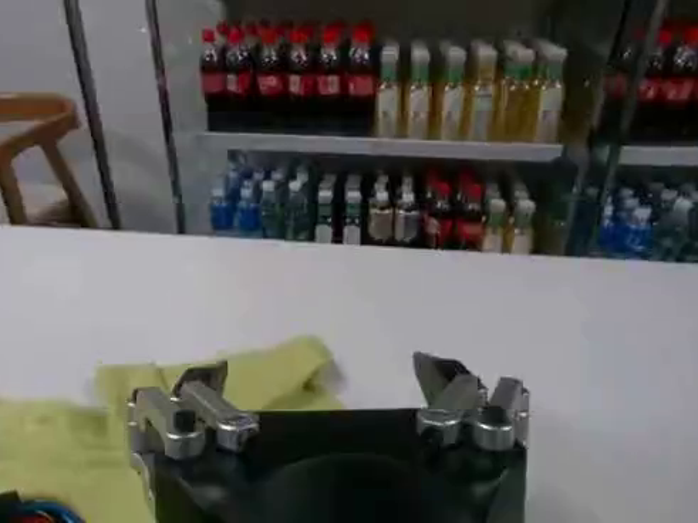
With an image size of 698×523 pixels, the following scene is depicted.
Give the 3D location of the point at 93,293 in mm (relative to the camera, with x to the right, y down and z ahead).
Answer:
(-223, 28, 392)

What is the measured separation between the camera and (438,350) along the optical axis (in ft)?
1.118

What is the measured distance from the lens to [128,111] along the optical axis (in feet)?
5.846

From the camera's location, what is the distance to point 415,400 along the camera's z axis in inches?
11.70

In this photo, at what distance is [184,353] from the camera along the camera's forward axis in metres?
0.327

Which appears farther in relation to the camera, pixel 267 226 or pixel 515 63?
pixel 267 226

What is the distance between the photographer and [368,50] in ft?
3.618

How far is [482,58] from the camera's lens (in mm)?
1078

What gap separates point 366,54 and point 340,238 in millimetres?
463

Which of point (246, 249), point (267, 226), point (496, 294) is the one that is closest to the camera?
point (496, 294)

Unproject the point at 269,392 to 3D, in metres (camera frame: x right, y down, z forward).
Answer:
(-0.051, 0.083, 0.295)

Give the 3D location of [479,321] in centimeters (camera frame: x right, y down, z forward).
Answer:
(10.1, 4.7, 37.5)

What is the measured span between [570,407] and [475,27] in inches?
51.99

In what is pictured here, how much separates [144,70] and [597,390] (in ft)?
6.071

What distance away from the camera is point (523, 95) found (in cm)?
111.4

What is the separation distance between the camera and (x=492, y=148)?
112.9 cm

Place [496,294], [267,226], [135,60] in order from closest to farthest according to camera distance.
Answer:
[496,294] → [267,226] → [135,60]

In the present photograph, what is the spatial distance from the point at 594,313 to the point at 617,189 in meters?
1.080

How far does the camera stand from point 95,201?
1968mm

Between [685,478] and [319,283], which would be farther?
[319,283]

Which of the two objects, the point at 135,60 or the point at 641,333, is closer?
the point at 641,333

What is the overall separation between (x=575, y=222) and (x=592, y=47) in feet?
1.204

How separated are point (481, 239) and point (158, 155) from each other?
4.335ft
